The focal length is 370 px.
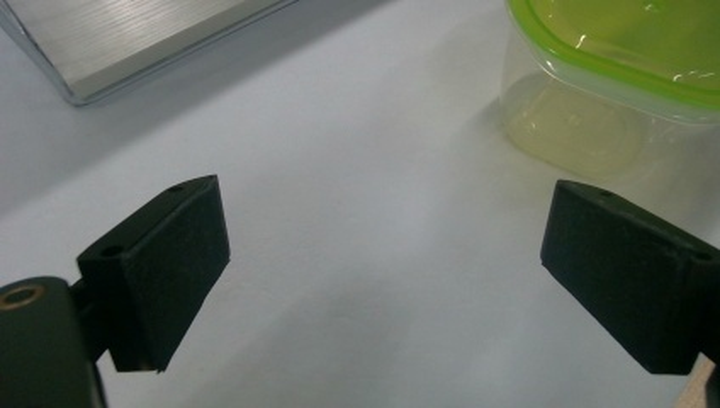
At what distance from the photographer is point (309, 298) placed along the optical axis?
13.9 cm

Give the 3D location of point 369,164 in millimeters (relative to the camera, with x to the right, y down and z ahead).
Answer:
(4, -19, 172)

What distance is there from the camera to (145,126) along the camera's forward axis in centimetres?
18.5

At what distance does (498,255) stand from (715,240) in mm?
90

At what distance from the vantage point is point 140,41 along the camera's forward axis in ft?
0.645

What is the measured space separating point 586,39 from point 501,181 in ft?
0.205

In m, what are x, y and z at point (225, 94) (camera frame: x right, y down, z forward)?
(-0.072, -0.059, 0.196)

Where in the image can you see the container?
(627, 51)

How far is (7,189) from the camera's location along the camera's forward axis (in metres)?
0.165

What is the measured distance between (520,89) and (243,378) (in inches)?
7.43

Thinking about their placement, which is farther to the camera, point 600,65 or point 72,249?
point 72,249

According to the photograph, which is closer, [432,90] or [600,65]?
[600,65]

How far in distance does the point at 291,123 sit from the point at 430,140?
2.74 inches

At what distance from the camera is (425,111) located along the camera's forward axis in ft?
0.619

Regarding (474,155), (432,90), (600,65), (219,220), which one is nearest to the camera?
(219,220)

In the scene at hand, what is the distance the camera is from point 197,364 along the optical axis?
12.7 centimetres

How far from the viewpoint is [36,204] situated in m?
0.161

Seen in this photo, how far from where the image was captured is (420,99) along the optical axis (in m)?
0.194
